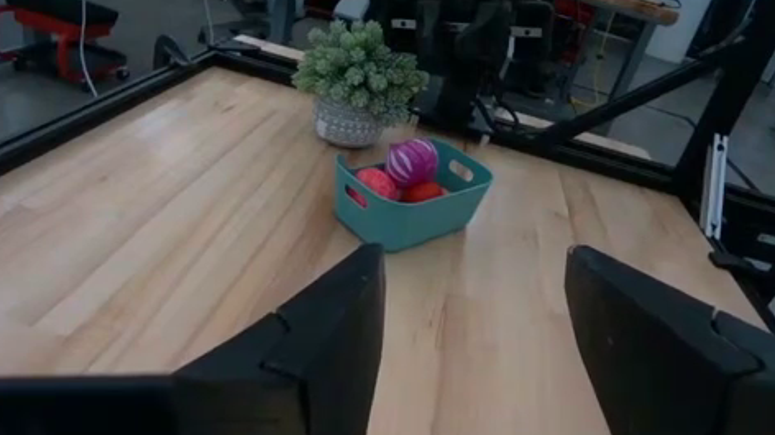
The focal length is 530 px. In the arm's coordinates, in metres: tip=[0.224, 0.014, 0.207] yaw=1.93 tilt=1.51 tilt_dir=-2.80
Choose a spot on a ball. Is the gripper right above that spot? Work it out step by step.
Ball: at (414, 153)
Spot straight below the gripper: below the image
Error right in the image ≈ 0.009 m
Error up in the image ≈ 0.397 m
Image right, in the arm's axes = (cos(yaw), sin(yaw)) = (cos(1.93), sin(1.93)) = (-0.352, 0.936)
Image up, in the arm's axes = (-sin(yaw), cos(yaw)) = (-0.936, -0.352)
Move = error right * image right + error up * image up = 0.009 * (-0.352, 0.936) + 0.397 * (-0.936, -0.352) = (-0.375, -0.131) m
New position = tip + move = (0.224, 0.014) + (-0.375, -0.131) = (-0.151, -0.117) m
Distance to move = sqrt((-0.375)^2 + (-0.131)^2) = 0.397 m
Lined up (within 0.02 m)? 0.397 >= 0.02, so no
